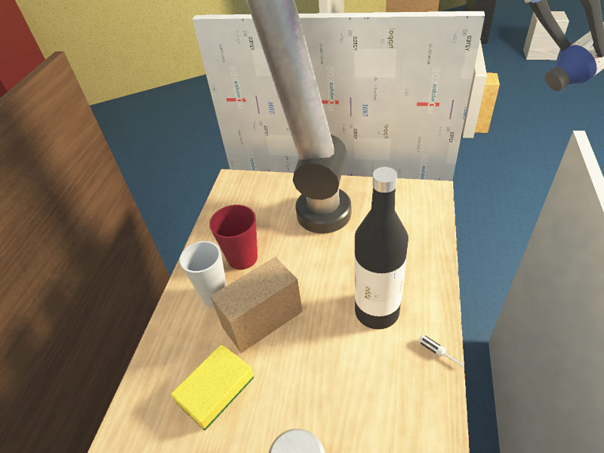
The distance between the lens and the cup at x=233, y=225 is 87.7 centimetres.
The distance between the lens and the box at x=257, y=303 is 70.5 centimetres.
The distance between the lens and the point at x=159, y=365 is 75.2 centimetres.
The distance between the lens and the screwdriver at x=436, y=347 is 71.5 centimetres.
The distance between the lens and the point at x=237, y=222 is 87.4 centimetres.
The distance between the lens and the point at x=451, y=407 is 66.5 centimetres.
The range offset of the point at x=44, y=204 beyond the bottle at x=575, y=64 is 32.3 centimetres.
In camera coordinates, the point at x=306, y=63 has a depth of 71.2 centimetres.
